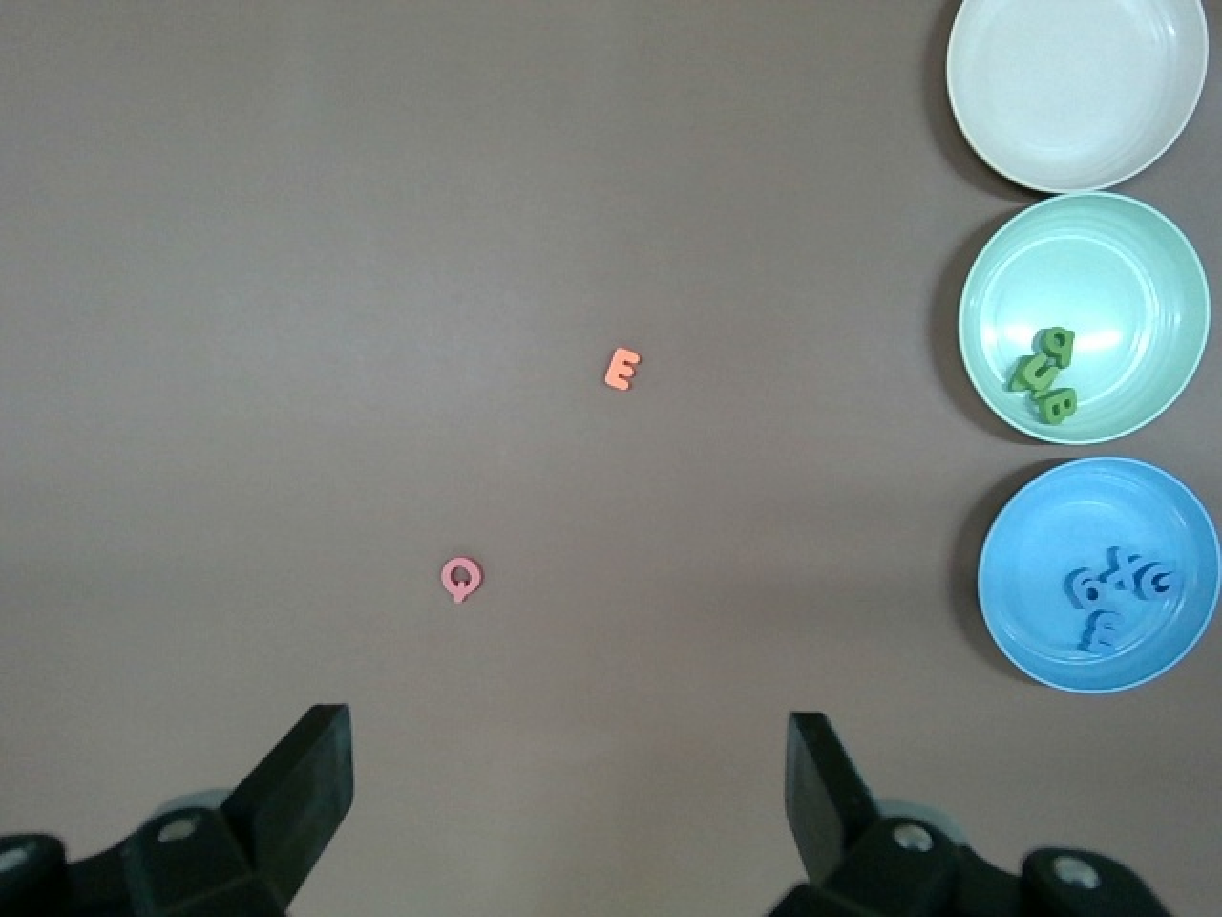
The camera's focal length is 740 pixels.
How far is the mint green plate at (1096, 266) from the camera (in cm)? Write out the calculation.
Actual size ≈ 19.7 cm
Edges: (1084, 193), (1084, 444)
Size in pixels = 444 - 193 = 251 px
Depth = focal length · actual size / size in pixels = 740 · 19.7 / 251 = 58.1 cm
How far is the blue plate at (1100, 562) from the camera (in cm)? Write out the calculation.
Actual size ≈ 19.7 cm
Edges: (1013, 662), (1187, 488)
Size in pixels = √((1187 - 1013)² + (662 - 488)²) = 246 px
Depth = focal length · actual size / size in pixels = 740 · 19.7 / 246 = 59.3 cm
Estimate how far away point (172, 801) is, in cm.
65.8
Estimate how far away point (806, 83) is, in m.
0.59
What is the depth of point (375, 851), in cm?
66.0
